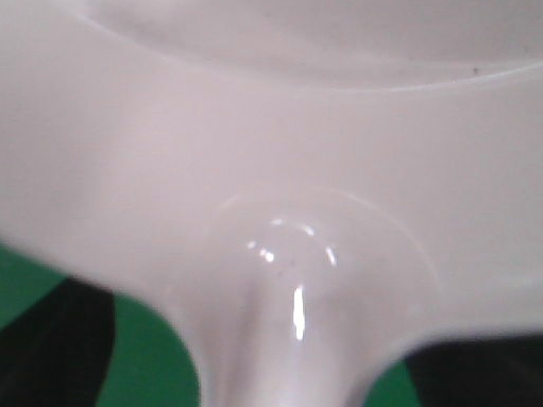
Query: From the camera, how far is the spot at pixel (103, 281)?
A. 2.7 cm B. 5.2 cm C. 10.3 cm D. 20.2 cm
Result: C
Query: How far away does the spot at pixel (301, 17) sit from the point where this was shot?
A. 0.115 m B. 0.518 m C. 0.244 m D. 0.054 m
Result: A
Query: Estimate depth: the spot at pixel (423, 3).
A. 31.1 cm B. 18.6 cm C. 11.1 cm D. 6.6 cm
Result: C
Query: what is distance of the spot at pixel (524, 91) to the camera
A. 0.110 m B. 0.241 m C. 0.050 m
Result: A
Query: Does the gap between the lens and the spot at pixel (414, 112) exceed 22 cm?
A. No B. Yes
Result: A
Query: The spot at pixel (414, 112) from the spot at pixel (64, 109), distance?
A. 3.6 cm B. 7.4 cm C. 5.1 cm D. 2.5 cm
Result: B
